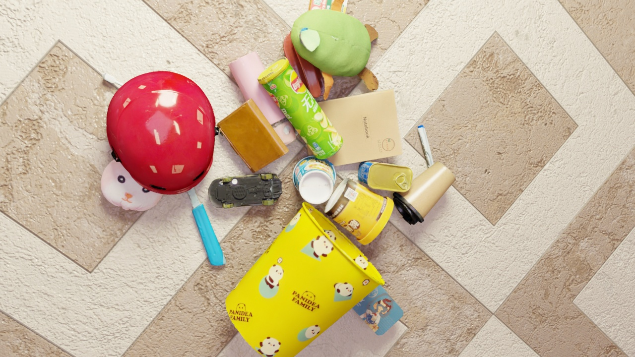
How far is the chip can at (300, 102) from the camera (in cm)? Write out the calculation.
Opposite edges: (270, 65), (333, 155)
Physical size across the line of sight ≈ 22.4 cm
Size in the image = √((333 − 270)² + (155 − 65)²) = 110 px
Focal length ≈ 460 px
Depth = focal length × physical size / size in the image = 460 × 22.4 / 110 = 93.7 cm
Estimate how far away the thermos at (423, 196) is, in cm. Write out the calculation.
Opposite edges: (400, 213), (453, 174)
Physical size across the line of sight ≈ 15.1 cm
Size in the image = √((453 − 400)² + (213 − 174)²) = 66 px
Depth = focal length × physical size / size in the image = 460 × 15.1 / 66 = 105.2 cm
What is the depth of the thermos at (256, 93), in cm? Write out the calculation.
Opposite edges: (240, 57), (288, 144)
Physical size across the line of sight ≈ 20.8 cm
Size in the image = √((288 − 240)² + (144 − 57)²) = 99 px
Depth = focal length × physical size / size in the image = 460 × 20.8 / 99 = 96.6 cm
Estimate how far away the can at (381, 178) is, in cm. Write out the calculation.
Opposite edges: (358, 173), (412, 180)
Physical size across the line of sight ≈ 12.2 cm
Size in the image = √((412 − 358)² + (180 − 173)²) = 54 px
Depth = focal length × physical size / size in the image = 460 × 12.2 / 54 = 103.9 cm
